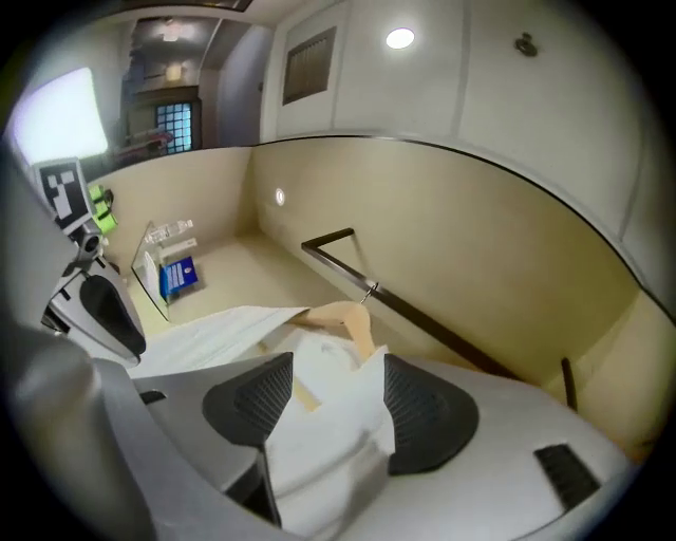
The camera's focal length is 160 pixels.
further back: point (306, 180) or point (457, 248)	Point (306, 180)
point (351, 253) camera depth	59.2 centimetres
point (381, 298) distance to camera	30.0 centimetres
